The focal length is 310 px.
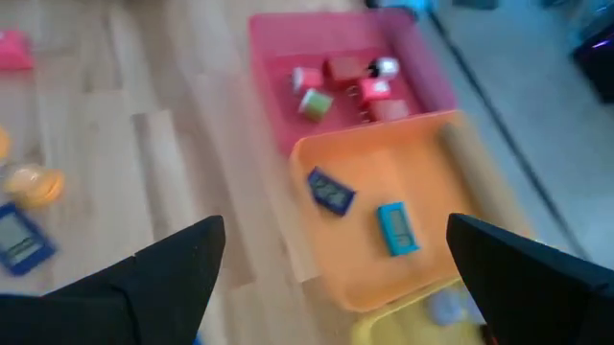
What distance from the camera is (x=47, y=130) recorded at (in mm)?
338

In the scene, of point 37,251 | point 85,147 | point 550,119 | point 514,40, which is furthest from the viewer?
point 514,40

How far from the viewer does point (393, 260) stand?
38.0 cm

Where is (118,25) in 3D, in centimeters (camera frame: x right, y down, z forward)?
(-26.2, -19.9, 41.6)

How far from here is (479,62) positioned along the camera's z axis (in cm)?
202.3

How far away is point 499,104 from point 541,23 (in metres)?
1.11

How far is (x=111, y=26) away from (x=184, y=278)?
46.7 cm

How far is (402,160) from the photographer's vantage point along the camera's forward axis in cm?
44.3

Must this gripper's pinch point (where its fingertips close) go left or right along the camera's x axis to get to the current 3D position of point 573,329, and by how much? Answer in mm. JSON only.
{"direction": "right", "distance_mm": 42}

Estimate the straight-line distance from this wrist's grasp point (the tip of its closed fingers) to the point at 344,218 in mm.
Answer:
281

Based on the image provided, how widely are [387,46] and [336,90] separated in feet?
0.48

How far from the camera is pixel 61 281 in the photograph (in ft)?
0.94

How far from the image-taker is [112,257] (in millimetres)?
306

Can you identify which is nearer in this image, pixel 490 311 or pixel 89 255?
pixel 490 311

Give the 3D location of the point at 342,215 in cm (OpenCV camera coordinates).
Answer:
(3.6, 5.2, 37.7)

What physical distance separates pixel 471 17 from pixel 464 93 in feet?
2.53

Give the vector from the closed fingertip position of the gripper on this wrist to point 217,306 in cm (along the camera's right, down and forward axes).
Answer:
(-10.7, 11.7, 20.3)

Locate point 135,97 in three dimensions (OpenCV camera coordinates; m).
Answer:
(-0.218, -0.093, 0.381)

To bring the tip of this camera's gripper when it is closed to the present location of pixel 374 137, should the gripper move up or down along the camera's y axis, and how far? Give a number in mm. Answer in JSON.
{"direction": "up", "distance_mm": 63}

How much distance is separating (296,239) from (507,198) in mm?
274

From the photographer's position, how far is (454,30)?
2.12 metres

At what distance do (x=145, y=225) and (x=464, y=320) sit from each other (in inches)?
15.01

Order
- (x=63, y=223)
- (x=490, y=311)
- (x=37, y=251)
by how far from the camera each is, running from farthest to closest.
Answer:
(x=63, y=223) > (x=37, y=251) > (x=490, y=311)

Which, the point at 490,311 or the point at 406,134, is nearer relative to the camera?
the point at 490,311

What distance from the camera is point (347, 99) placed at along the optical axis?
0.46 metres

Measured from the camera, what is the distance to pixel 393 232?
0.38 meters
